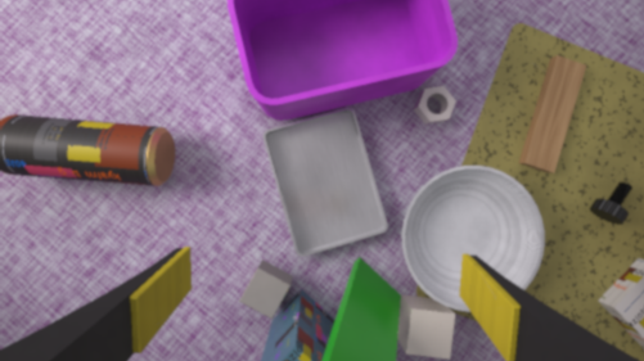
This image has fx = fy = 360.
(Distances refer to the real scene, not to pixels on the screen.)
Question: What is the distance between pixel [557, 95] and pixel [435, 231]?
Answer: 7 inches.

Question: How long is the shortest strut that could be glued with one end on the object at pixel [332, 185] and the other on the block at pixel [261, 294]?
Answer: 1 inch.

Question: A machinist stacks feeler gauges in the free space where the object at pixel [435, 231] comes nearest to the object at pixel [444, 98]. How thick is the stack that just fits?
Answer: 2 inches.

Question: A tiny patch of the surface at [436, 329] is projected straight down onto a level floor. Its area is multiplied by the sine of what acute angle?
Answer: 90 deg.

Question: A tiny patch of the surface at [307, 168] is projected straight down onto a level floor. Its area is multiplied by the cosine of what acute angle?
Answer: 0 deg.

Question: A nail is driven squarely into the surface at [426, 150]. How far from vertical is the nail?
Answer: 0 deg.

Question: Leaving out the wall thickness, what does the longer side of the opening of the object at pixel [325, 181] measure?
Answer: 5 inches.

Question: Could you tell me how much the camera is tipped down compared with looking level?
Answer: 88 deg.

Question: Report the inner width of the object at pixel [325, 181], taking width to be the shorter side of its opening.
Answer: 3 inches.

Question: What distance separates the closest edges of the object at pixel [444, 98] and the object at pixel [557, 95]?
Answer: 3 inches.

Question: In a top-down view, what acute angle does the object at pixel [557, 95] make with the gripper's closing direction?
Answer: 73 deg.

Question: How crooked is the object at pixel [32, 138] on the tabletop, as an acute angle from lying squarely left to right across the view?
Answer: 5 deg.

